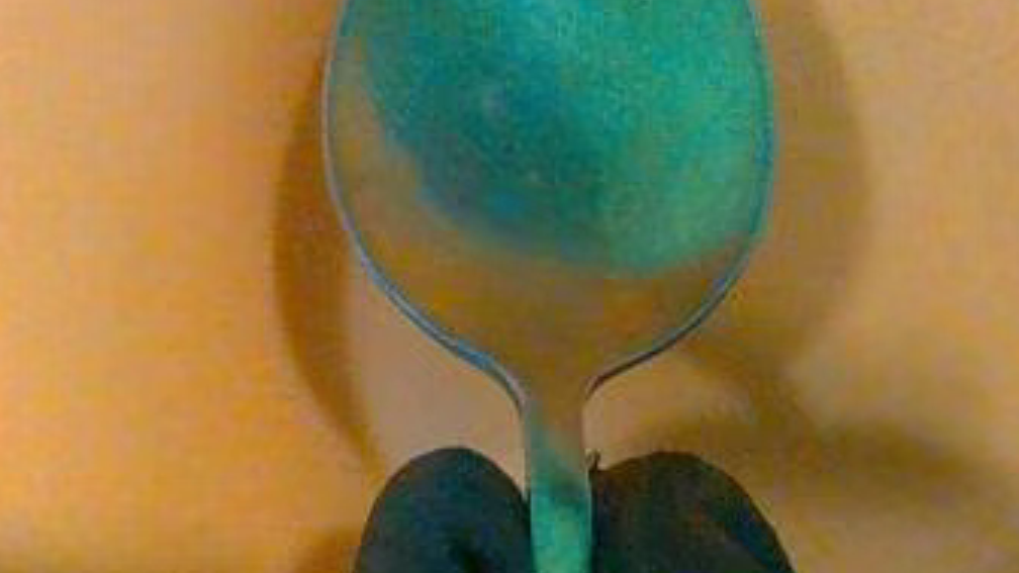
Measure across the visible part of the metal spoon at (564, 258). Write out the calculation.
Actual size ≈ 4.0 cm
Edge pixels: (415, 324), (773, 167)
Apparent size = √((773 - 415)² + (324 - 167)²) = 391 px
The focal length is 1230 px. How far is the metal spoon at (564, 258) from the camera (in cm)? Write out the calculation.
Distance from the camera = focal length · actual size / apparent size = 1230 · 4.0 / 391 = 12.6 cm
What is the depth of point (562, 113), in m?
0.119
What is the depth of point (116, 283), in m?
0.112
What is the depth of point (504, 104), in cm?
11.8
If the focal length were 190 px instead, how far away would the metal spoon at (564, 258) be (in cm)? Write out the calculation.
Distance from the camera = focal length · actual size / apparent size = 190 · 4.0 / 391 = 1.9 cm
